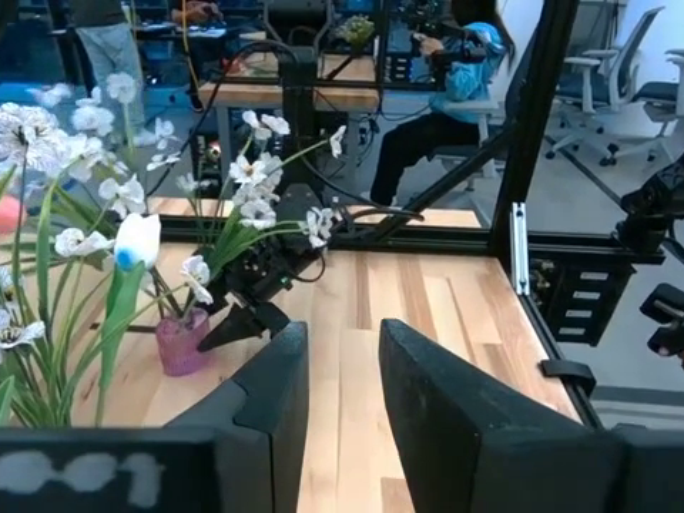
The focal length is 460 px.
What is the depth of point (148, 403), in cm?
53.9
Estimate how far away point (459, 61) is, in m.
2.006
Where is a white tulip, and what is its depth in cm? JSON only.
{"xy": [137, 244], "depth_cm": 35.3}
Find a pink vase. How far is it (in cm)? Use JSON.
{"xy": [178, 335], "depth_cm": 56.3}
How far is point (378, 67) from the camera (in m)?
2.053
